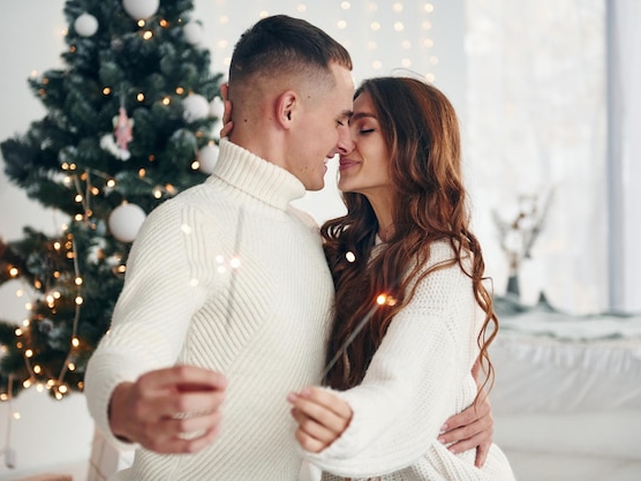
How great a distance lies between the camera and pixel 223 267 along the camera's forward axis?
3.62 ft

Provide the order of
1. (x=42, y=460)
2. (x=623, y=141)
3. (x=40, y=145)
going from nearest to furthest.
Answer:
(x=40, y=145) → (x=42, y=460) → (x=623, y=141)

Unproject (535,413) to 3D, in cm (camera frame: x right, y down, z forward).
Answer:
(67, 54, 266)

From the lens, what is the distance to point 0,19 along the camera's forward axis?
3.11 m

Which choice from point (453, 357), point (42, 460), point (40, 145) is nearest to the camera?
point (453, 357)

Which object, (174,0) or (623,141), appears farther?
(623,141)

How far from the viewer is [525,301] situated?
5457 mm

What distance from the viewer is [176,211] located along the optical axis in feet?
3.65

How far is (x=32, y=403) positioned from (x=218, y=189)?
2284mm

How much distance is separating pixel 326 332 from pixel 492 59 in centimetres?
459

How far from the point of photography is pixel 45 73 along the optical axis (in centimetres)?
245

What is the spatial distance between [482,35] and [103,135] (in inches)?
145

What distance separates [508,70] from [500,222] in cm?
145

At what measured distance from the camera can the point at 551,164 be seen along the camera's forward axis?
5613mm

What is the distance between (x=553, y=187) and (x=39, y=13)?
353cm

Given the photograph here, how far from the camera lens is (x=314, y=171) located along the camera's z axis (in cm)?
135

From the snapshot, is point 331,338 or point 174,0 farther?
point 174,0

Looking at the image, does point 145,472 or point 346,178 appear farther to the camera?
point 346,178

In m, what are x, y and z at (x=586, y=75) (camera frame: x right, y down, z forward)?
(1.74, -1.08, 5.61)

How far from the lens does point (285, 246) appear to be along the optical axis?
4.16ft

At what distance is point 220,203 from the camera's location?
1.22 m

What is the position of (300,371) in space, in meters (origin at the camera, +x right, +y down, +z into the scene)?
(-0.03, 0.19, 1.22)

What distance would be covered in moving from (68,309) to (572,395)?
4.99 feet
